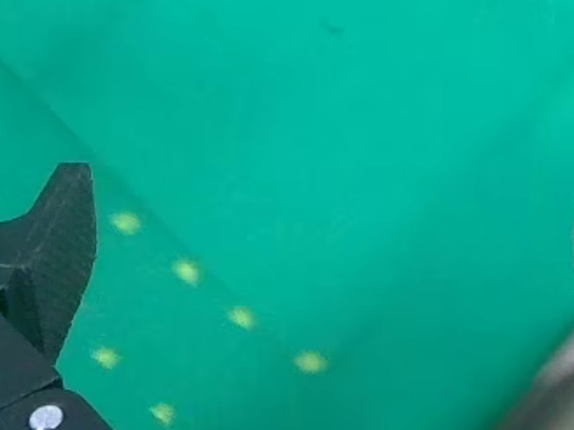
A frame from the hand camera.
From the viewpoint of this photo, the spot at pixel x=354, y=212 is 500 millimeters away.
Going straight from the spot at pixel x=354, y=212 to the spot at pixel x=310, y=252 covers 39 millimeters.
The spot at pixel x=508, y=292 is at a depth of 471 millimeters.
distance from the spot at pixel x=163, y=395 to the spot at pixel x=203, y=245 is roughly 98 millimeters
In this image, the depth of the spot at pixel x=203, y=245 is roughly 512 millimeters.
